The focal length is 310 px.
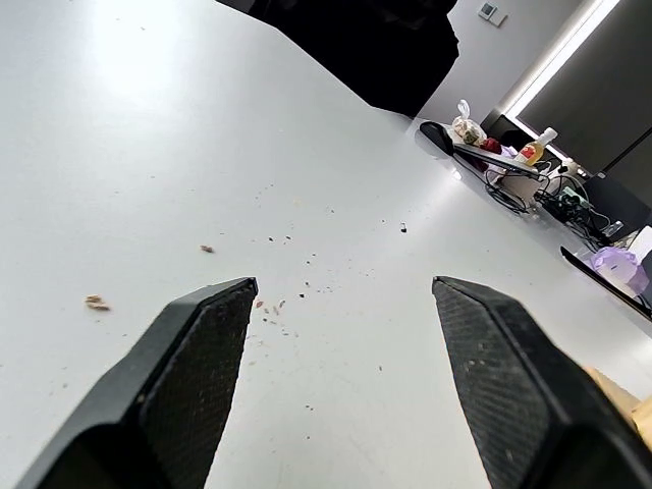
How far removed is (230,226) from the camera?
0.154 meters

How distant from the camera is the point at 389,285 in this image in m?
0.191

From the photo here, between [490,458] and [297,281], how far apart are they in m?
0.107

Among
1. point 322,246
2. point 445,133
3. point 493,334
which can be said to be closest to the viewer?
point 493,334

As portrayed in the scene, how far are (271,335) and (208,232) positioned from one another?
0.058m

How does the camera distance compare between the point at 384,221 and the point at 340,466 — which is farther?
the point at 384,221

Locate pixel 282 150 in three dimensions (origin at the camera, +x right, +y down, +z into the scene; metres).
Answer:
(-0.042, -0.090, 0.241)

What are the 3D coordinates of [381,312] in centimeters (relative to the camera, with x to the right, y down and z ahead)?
(2.5, 2.6, 17.0)

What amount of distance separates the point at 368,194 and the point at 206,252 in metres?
0.173

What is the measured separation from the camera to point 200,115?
209 mm

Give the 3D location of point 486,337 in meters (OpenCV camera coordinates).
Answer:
(0.032, 0.016, 0.067)

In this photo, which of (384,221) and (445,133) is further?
(445,133)

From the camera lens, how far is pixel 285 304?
5.50 inches

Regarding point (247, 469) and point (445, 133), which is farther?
point (445, 133)

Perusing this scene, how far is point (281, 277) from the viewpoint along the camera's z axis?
14.9 cm

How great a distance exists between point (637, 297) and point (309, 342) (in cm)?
96.2

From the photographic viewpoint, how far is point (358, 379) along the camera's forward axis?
13.1cm

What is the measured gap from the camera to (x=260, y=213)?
0.568 ft

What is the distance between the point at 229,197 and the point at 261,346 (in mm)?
90

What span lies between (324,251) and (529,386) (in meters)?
0.137

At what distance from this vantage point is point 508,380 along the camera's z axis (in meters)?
0.059

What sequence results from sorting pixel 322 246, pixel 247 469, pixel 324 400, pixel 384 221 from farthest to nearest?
1. pixel 384 221
2. pixel 322 246
3. pixel 324 400
4. pixel 247 469

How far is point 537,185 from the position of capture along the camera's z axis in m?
0.890
